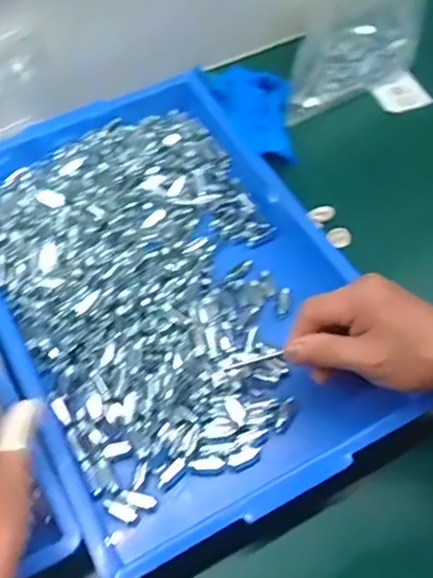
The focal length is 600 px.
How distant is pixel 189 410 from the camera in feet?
1.551

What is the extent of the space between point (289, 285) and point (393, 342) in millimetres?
162

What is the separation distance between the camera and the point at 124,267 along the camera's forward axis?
0.525m

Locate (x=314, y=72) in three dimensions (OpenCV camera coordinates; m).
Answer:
(0.109, -0.242, 0.699)

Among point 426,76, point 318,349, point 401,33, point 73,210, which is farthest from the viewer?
point 426,76

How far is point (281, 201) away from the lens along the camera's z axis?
560 millimetres

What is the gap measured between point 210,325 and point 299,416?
106 mm

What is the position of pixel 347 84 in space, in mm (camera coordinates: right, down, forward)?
(145, -226, 690)

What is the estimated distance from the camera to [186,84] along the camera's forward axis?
637mm

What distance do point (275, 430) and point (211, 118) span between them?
1.063ft

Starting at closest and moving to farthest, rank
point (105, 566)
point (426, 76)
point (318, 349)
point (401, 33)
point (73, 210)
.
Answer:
1. point (105, 566)
2. point (318, 349)
3. point (73, 210)
4. point (401, 33)
5. point (426, 76)

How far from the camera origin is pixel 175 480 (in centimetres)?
45.0

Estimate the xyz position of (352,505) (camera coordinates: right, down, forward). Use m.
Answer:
(0.106, 0.169, 0.464)

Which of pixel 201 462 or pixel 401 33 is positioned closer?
pixel 201 462

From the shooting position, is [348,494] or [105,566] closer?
[105,566]

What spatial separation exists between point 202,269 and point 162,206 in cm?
7.8

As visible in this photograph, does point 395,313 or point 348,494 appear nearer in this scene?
point 395,313

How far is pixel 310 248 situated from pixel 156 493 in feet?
0.806

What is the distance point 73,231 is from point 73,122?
0.142 m

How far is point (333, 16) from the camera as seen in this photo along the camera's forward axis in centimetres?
114.0

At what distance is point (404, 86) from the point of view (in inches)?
27.53

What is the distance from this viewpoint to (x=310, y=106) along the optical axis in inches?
26.50

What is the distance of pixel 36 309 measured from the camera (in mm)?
513
